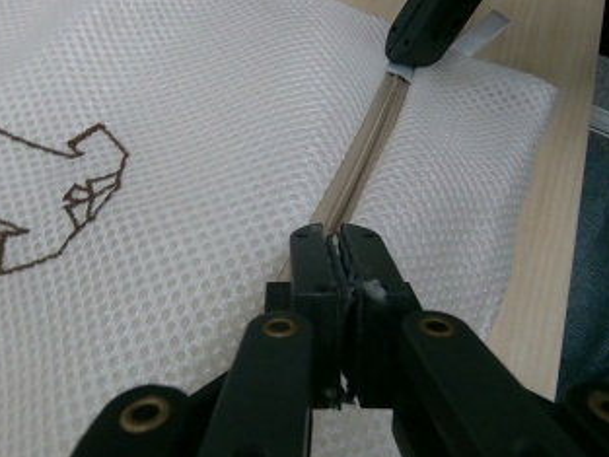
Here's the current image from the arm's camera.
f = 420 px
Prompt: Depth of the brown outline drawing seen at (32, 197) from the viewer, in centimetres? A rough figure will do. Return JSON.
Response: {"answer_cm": 15}

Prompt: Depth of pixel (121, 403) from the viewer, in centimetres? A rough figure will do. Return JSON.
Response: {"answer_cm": 6}

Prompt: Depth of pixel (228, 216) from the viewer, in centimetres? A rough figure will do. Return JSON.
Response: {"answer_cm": 15}

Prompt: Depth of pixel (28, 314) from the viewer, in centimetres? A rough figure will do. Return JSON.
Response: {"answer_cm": 13}

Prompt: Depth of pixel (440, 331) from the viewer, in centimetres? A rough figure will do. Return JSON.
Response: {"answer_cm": 7}

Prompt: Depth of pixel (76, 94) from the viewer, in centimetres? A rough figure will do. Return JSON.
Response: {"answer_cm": 17}

